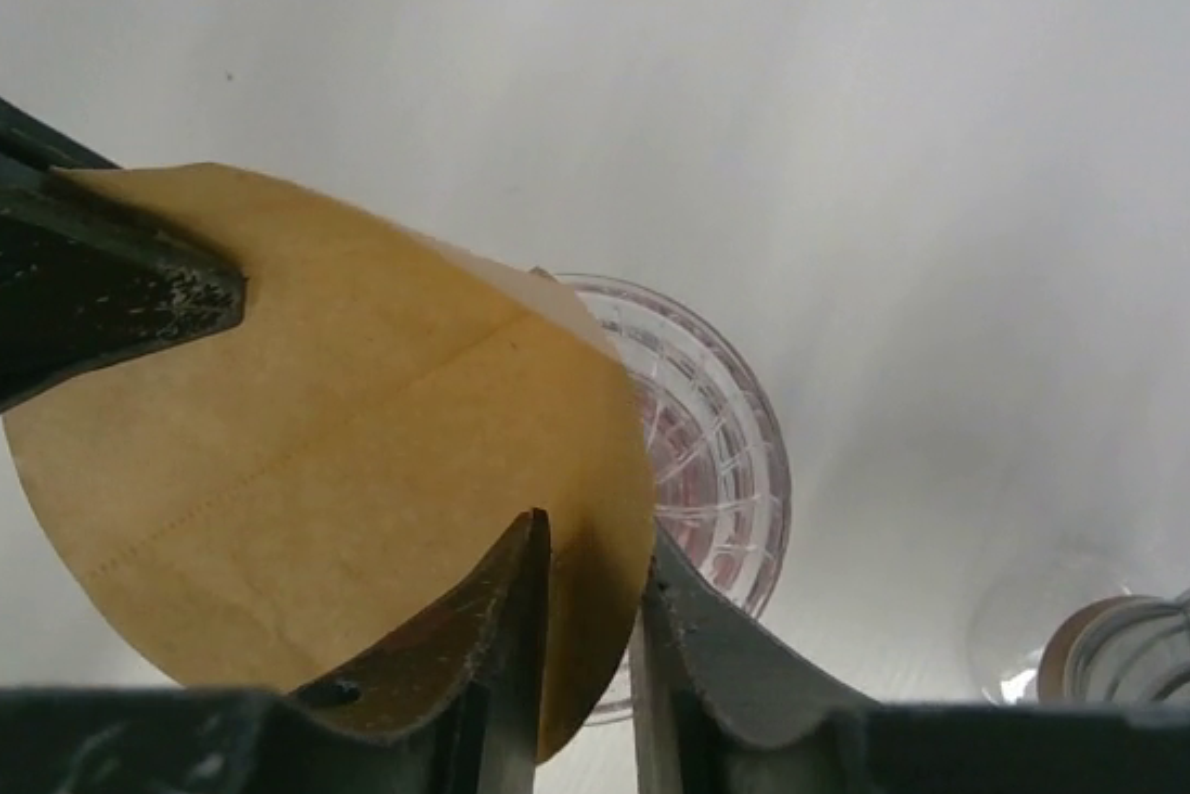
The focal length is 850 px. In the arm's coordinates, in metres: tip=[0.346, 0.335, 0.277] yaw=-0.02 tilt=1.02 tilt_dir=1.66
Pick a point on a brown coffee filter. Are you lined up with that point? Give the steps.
Brown coffee filter: at (259, 493)
Where the gripper would land if it went straight down: (685, 532)
Error right in the image ≈ -0.063 m
Error up in the image ≈ 0.006 m
Image right, in the arm's axes = (cos(yaw), sin(yaw)) = (cos(-0.02), sin(-0.02)) = (1.000, -0.020)
Image up, in the arm's axes = (-sin(yaw), cos(yaw)) = (0.020, 1.000)
Move = error right * image right + error up * image up = -0.063 * (1.000, -0.020) + 0.006 * (0.020, 1.000) = (-0.063, 0.007) m
Goal = tip + move = (0.346, 0.335) + (-0.063, 0.007) = (0.283, 0.342) m
Length of the move = sqrt((-0.063)^2 + 0.007^2) = 0.063 m
Lined up (within 0.02 m)? 0.063 >= 0.02, so no
